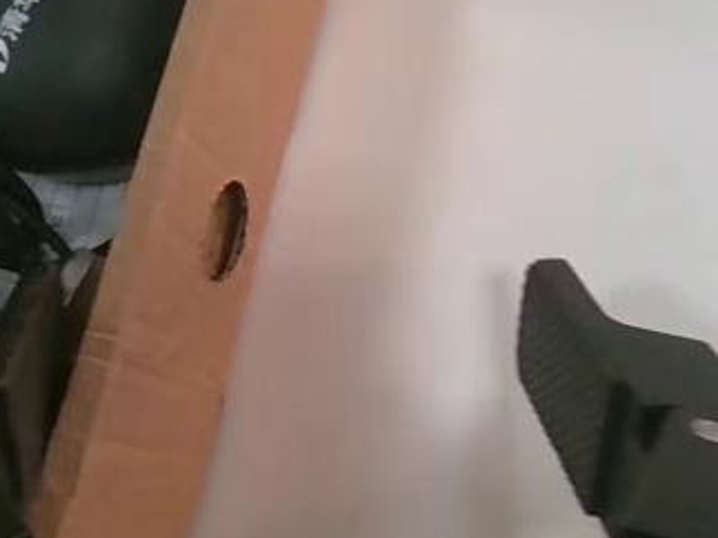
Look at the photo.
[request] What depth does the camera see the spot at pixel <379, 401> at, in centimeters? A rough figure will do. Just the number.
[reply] 19
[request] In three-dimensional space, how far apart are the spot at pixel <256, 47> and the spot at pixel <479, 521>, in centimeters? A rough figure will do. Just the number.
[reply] 10
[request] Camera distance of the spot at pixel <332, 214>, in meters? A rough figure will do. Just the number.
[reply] 0.20
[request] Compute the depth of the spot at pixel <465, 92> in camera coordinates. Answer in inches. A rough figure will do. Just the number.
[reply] 8
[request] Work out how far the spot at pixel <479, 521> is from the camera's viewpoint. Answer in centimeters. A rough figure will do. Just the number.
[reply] 19
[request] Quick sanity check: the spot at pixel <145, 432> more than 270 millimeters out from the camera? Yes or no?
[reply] No
